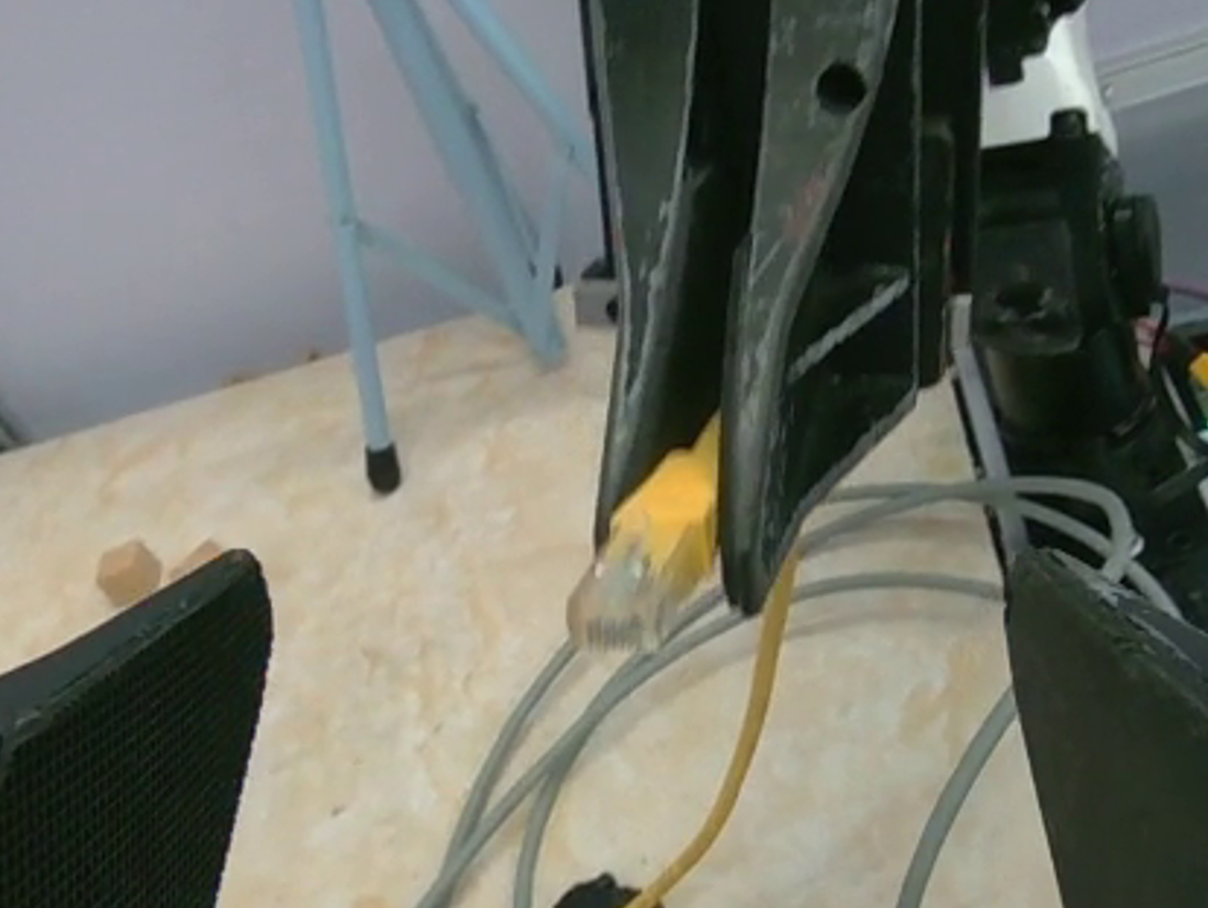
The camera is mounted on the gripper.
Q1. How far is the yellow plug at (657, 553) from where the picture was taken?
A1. 0.162 m

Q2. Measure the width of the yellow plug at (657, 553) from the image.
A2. 0.015 m

